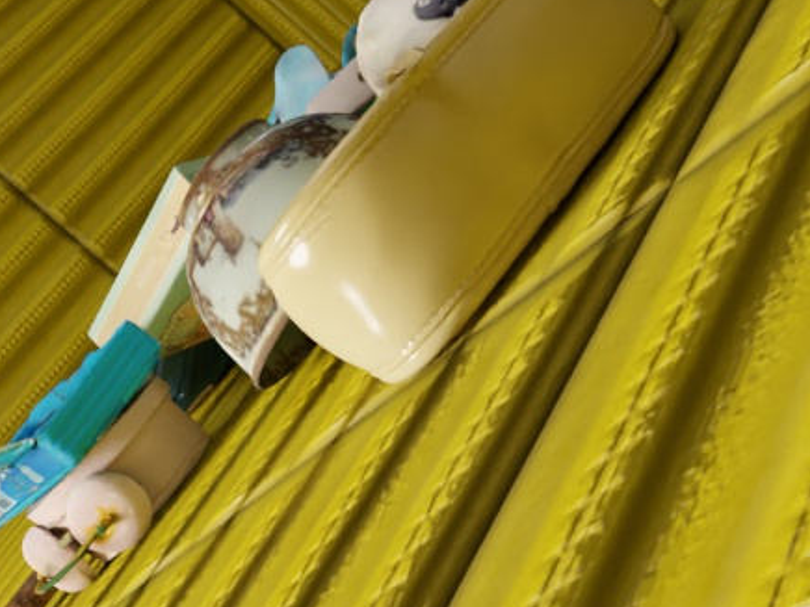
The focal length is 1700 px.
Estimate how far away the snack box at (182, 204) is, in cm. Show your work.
Endpoints: (289, 118), (169, 354)
Real span: about 16.8 cm
Apparent span = sqrt((289 - 169)^2 + (354 - 118)^2) = 265 px
Depth = focal length * real span / apparent span = 1700 * 16.8 / 265 = 107.8 cm
